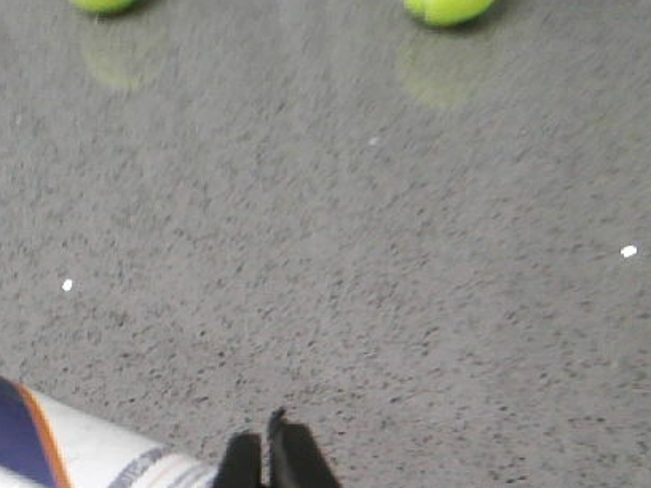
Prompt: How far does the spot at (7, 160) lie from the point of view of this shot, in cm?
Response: 47.1 centimeters.

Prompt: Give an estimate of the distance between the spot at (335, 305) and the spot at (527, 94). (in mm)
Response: 195 millimeters.

